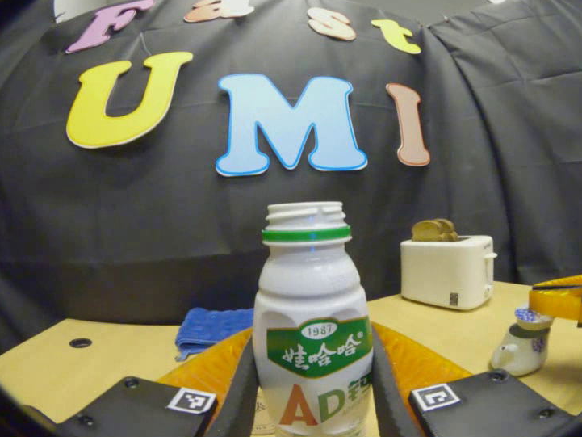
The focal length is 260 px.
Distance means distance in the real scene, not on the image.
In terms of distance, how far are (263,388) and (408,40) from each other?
4.164ft

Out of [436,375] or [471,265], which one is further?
[471,265]

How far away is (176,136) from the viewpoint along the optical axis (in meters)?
0.538

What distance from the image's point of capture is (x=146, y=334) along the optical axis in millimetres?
453

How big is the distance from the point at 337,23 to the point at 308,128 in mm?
553

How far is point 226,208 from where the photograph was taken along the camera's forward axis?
564 millimetres

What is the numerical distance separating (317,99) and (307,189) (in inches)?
11.18

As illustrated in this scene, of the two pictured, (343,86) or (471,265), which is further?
(343,86)

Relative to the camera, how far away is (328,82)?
0.631 meters

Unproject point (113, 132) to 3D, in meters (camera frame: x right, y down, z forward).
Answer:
(-0.444, -0.235, 0.494)

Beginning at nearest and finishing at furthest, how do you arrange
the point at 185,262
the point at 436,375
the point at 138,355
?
the point at 436,375 → the point at 138,355 → the point at 185,262

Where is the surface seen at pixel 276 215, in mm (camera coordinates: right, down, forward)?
(-6, -1, 106)

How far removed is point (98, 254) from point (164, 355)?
0.315 meters

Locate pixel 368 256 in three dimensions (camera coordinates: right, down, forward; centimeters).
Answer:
(20.3, 11.4, 64.9)

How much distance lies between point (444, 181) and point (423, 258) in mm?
367

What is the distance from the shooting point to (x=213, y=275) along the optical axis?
0.555 meters

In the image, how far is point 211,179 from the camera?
1.828 feet

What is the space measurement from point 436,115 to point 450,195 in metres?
0.332

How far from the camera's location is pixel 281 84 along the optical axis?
0.604 metres

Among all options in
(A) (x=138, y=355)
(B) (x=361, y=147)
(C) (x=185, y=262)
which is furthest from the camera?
(B) (x=361, y=147)

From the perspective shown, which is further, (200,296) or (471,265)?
(200,296)

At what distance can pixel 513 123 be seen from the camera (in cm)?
59.5

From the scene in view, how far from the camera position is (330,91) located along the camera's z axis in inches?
24.89
